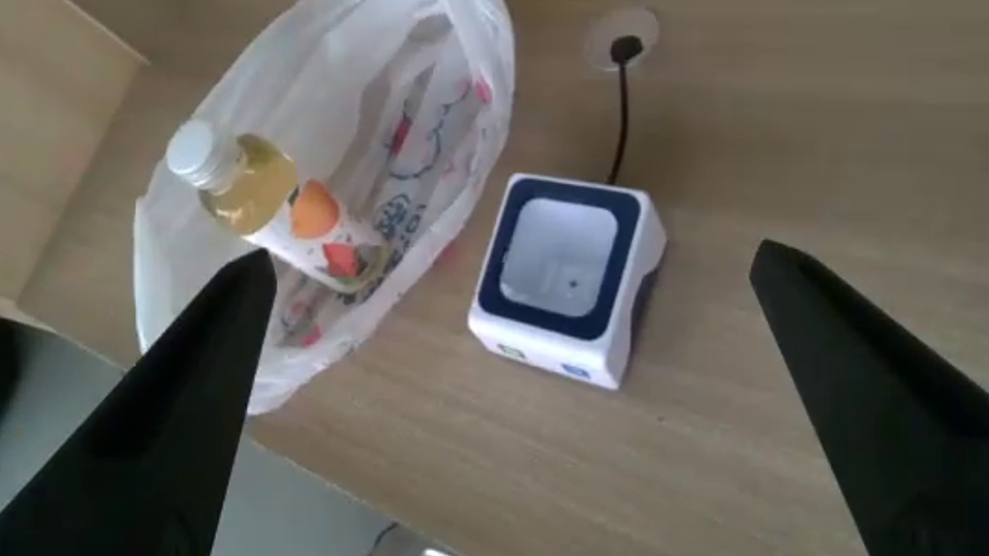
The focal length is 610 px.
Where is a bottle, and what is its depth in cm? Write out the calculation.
Location: (283, 212)
Edge pixels: (249, 240), (298, 177)
Span in the image = √((298 − 249)² + (240 − 177)²) = 80 px
Real span ≈ 5.2 cm
Distance = focal length × real span ÷ span in the image = 610 × 5.2 ÷ 80 = 39.6 cm
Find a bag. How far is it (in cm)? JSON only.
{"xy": [370, 82], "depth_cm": 53.4}
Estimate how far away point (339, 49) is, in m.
0.498
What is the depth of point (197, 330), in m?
0.094
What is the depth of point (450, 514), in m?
0.406
